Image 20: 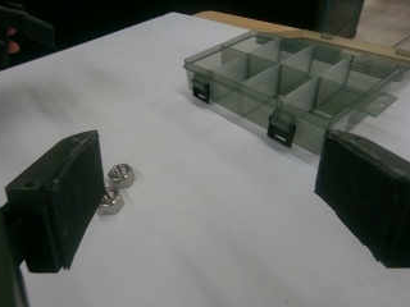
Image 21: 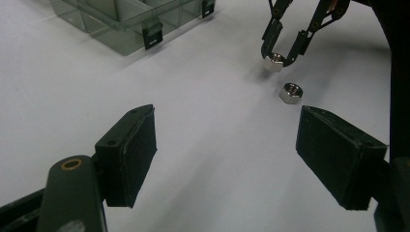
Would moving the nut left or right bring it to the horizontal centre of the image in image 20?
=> Right
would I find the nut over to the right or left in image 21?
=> Right
